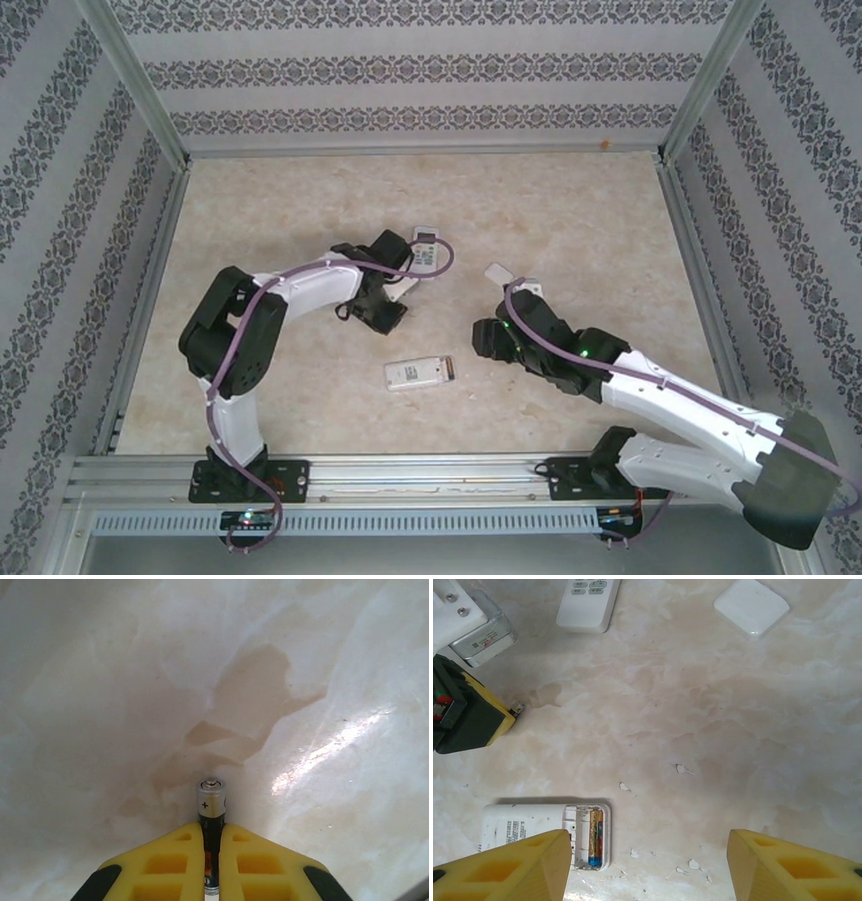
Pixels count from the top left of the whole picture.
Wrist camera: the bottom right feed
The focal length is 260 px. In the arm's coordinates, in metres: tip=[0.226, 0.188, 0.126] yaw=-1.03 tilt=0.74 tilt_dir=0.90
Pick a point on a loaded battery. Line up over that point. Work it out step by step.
Loaded battery: at (595, 844)
Going straight down, the gripper lands at: (695, 822)
Gap right in the picture: about -0.078 m
Gap up in the picture: about -0.017 m
Picture right, in the arm's axes = (cos(yaw), sin(yaw)) = (cos(-1.03), sin(-1.03)) = (0.515, -0.857)
Picture up, in the arm's axes = (-sin(yaw), cos(yaw)) = (0.857, 0.515)
Move = gap right * picture right + gap up * picture up = -0.078 * (0.515, -0.857) + (-0.017) * (0.857, 0.515) = (-0.055, 0.058) m
Goal = tip + move = (0.226, 0.188) + (-0.055, 0.058) = (0.171, 0.246) m
Length of the move = sqrt((-0.055)^2 + 0.058^2) = 0.080 m
Already lined up (within 0.02 m)? 0.080 >= 0.02, so no
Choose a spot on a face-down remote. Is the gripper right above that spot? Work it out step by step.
Face-down remote: at (520, 830)
Going straight down, the gripper lands at: (695, 822)
Gap right in the picture: about -0.147 m
Gap up in the picture: about -0.008 m
Picture right, in the arm's axes = (cos(yaw), sin(yaw)) = (cos(-1.03), sin(-1.03)) = (0.515, -0.857)
Picture up, in the arm's axes = (-sin(yaw), cos(yaw)) = (0.857, 0.515)
Move = gap right * picture right + gap up * picture up = -0.147 * (0.515, -0.857) + (-0.008) * (0.857, 0.515) = (-0.083, 0.122) m
Goal = tip + move = (0.226, 0.188) + (-0.083, 0.122) = (0.143, 0.310) m
Length of the move = sqrt((-0.083)^2 + 0.122^2) = 0.148 m
Lined up (within 0.02 m)? 0.148 >= 0.02, so no
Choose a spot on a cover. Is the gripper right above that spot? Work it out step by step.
Cover: at (751, 606)
Going straight down, the gripper lands at: (695, 822)
Gap right in the picture: about 0.055 m
Gap up in the picture: about 0.172 m
Picture right, in the arm's axes = (cos(yaw), sin(yaw)) = (cos(-1.03), sin(-1.03)) = (0.515, -0.857)
Picture up, in the arm's axes = (-sin(yaw), cos(yaw)) = (0.857, 0.515)
Move = gap right * picture right + gap up * picture up = 0.055 * (0.515, -0.857) + 0.172 * (0.857, 0.515) = (0.176, 0.041) m
Goal = tip + move = (0.226, 0.188) + (0.176, 0.041) = (0.402, 0.229) m
Length of the move = sqrt(0.176^2 + 0.041^2) = 0.181 m
Lined up (within 0.02 m)? 0.181 >= 0.02, so no
